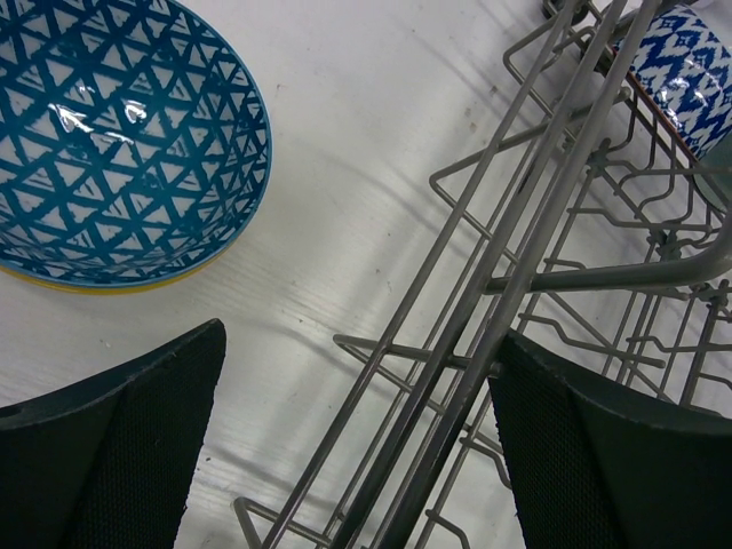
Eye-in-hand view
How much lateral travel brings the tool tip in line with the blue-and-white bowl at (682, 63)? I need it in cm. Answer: right by 19.3 cm
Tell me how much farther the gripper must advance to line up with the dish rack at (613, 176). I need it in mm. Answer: about 227 mm
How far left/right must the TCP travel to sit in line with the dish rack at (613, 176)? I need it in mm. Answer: right by 211 mm
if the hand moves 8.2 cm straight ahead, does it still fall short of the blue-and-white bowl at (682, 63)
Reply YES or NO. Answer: YES
